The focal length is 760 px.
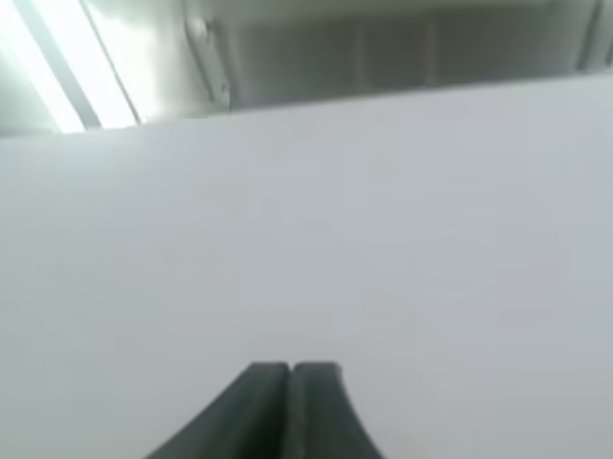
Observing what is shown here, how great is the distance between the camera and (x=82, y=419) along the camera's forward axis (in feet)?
1.978

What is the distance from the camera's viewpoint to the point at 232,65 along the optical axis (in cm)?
250.1

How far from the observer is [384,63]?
2465 millimetres

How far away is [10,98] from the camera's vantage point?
9.567 feet

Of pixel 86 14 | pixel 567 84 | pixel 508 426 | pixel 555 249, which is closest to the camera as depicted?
pixel 508 426

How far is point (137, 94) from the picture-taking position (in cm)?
263.8

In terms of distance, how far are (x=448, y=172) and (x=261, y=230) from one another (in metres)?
0.172

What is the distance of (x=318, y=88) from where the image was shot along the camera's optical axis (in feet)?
8.542

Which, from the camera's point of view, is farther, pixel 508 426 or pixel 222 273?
pixel 222 273

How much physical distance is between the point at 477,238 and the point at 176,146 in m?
0.298

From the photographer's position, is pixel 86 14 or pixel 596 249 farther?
pixel 86 14

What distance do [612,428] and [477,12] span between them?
1.903 metres

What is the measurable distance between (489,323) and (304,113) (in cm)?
27.4

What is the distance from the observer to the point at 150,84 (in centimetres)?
260.4

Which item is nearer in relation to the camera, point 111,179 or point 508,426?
point 508,426

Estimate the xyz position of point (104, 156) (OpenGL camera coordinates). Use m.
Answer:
(-0.191, 0.070, -0.738)

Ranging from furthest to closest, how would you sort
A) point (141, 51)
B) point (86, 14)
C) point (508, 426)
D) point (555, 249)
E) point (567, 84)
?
point (141, 51)
point (86, 14)
point (567, 84)
point (555, 249)
point (508, 426)

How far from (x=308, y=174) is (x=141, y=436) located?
0.261 metres

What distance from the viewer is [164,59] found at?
99.12 inches

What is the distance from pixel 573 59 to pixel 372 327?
2077mm

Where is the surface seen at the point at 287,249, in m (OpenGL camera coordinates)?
(-0.015, -0.017, -0.650)

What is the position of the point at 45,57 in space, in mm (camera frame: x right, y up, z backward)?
(-774, 516, -2322)

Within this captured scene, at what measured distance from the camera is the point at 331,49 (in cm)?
241.5
